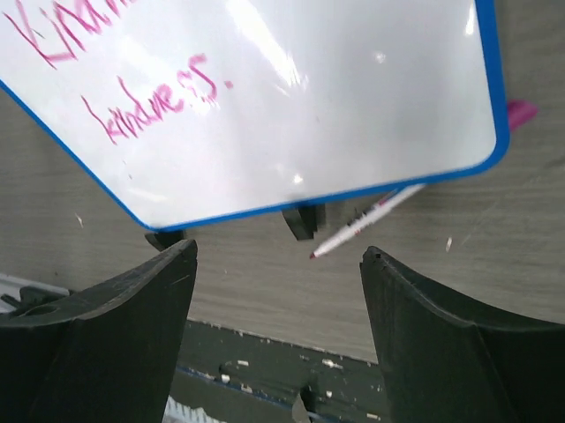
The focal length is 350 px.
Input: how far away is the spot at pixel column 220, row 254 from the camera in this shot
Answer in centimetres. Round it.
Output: The spot at pixel column 220, row 254 sits about 32 centimetres away.
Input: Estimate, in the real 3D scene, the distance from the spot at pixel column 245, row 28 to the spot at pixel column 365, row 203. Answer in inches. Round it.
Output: I'd say 5 inches.
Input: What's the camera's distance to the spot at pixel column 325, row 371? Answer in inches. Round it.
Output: The spot at pixel column 325, row 371 sits about 11 inches away.
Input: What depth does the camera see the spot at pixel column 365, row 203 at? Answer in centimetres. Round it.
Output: Around 25 centimetres.
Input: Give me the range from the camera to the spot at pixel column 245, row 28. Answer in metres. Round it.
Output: Depth: 0.17 metres.
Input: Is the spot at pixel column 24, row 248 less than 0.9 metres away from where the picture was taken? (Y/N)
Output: Y
